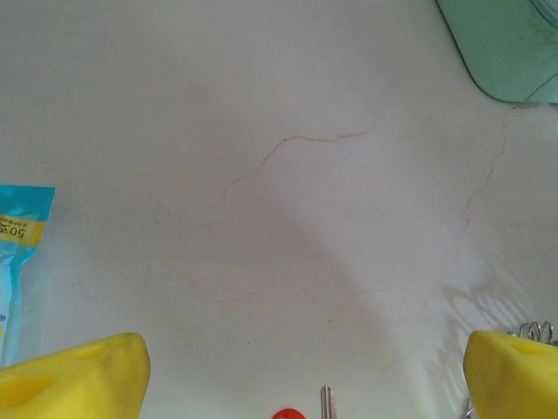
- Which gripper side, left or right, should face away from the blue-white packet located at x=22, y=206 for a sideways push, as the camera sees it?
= right
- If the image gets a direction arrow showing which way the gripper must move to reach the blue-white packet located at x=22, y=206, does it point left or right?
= left
